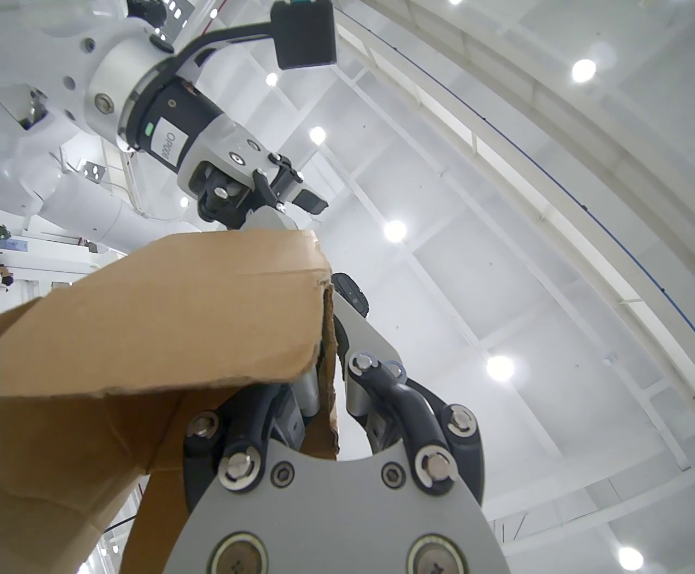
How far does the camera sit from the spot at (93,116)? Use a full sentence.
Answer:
The spot at (93,116) sits 5.5 inches from the camera.
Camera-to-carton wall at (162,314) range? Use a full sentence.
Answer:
From the viewpoint of this photo, the carton wall at (162,314) is 2.6 inches away.
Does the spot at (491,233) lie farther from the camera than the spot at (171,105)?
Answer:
yes
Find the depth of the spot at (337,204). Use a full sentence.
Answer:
Seen from the camera, the spot at (337,204) lies at a depth of 230.5 inches.
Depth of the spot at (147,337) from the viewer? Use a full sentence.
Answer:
The spot at (147,337) is at a depth of 2.4 inches.
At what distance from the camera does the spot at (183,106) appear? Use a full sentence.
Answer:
From the lens, the spot at (183,106) is about 6.0 inches away.
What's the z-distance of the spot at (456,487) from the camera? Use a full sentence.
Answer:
Looking through the camera, the spot at (456,487) is about 2.2 inches away.
